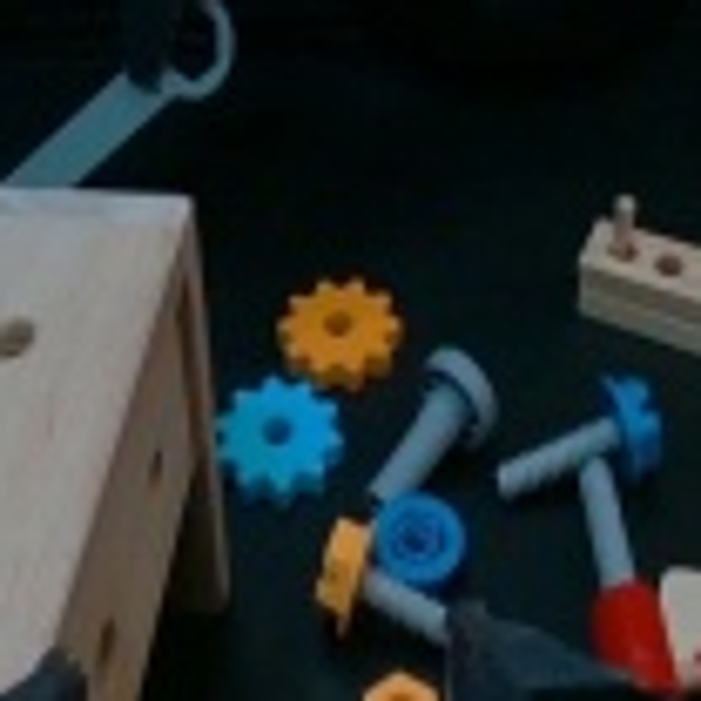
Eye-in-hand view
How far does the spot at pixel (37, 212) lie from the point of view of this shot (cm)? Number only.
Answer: 29.2
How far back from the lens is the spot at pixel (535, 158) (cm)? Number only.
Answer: 54.0
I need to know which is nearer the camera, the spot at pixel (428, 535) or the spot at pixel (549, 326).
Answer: spot at pixel (428, 535)
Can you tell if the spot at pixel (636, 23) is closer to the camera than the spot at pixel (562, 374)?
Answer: No
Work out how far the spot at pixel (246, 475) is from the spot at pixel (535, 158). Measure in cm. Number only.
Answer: 22.3
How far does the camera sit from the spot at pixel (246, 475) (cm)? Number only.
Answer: 39.0
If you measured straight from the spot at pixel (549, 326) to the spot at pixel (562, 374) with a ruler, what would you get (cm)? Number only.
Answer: 2.3
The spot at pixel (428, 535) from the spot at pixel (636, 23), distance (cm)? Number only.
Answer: 32.9
